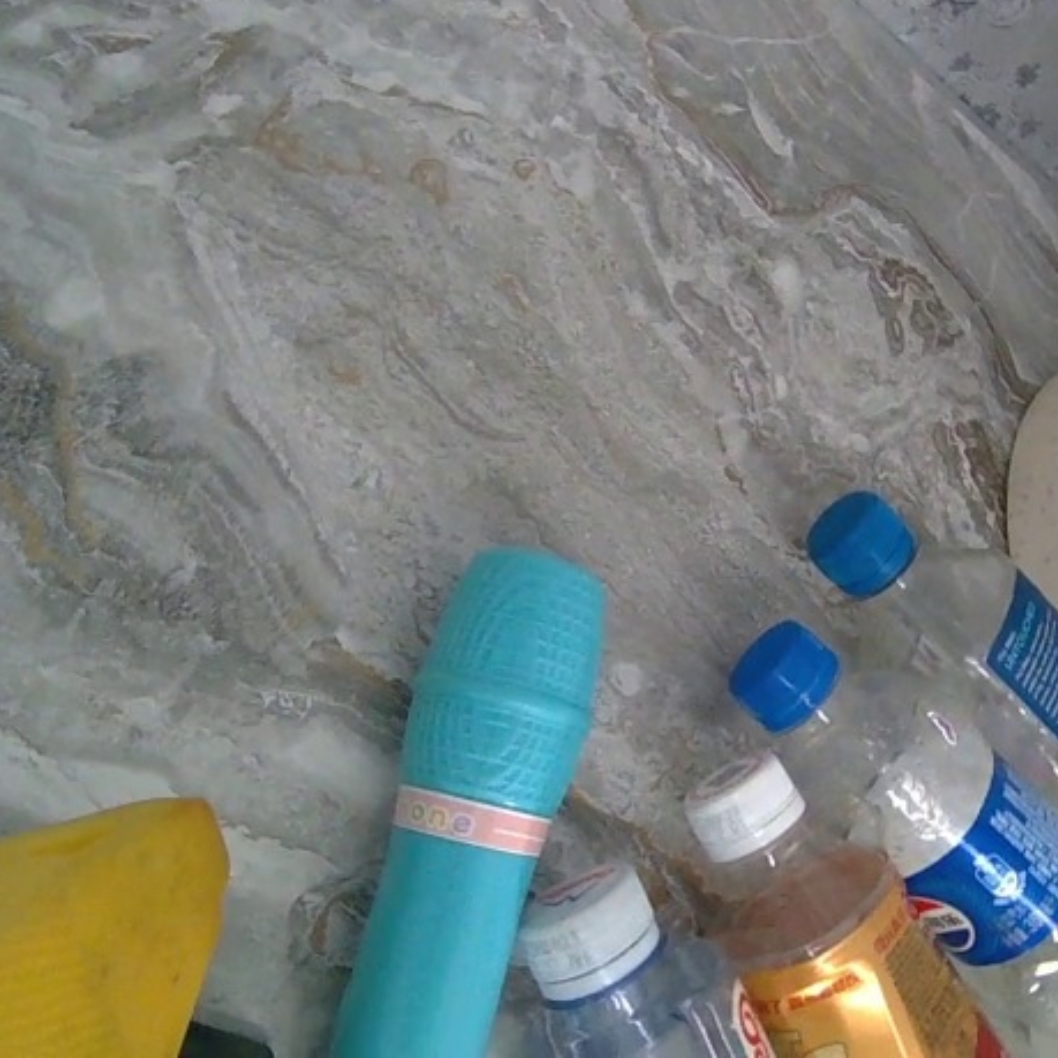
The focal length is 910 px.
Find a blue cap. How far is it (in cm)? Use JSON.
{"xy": [860, 540], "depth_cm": 28.4}
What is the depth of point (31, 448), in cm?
21.0
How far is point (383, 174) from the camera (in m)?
0.276
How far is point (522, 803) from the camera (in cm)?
20.6
